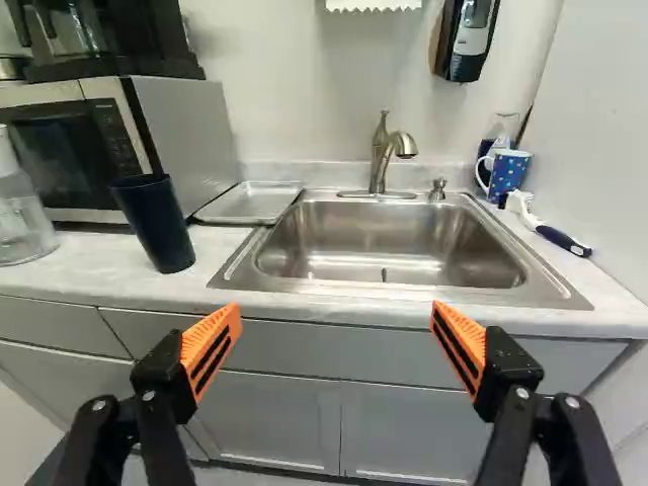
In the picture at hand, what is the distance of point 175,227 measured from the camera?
42.9cm

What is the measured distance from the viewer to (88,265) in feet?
1.584

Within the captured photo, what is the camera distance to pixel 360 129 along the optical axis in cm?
80.9

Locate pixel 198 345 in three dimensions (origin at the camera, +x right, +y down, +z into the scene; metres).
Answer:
(-0.073, 0.050, 0.130)

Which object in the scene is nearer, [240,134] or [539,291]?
[539,291]

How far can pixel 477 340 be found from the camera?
13.1 centimetres

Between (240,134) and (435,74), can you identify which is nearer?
(435,74)

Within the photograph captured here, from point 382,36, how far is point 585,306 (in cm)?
80.5

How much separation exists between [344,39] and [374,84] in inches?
5.62

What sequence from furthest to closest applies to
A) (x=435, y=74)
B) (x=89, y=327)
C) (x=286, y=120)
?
(x=286, y=120), (x=435, y=74), (x=89, y=327)

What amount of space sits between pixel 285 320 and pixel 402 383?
26.8 cm

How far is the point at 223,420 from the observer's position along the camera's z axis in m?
0.678

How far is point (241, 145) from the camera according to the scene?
86.7 centimetres

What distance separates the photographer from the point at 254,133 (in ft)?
2.759

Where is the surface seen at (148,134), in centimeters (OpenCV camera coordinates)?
(-36.8, -23.6, 47.2)

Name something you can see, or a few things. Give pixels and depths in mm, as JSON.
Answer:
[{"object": "blue dotted mug", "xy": [509, 170], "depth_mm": 675}, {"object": "shallow metal tray", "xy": [249, 203], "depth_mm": 763}, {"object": "dark cup", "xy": [155, 222], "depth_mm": 402}, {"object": "brush", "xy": [552, 232], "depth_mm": 540}, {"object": "steel sink", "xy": [390, 243], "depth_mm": 819}]

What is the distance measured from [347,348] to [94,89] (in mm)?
653

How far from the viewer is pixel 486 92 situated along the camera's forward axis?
0.719 metres
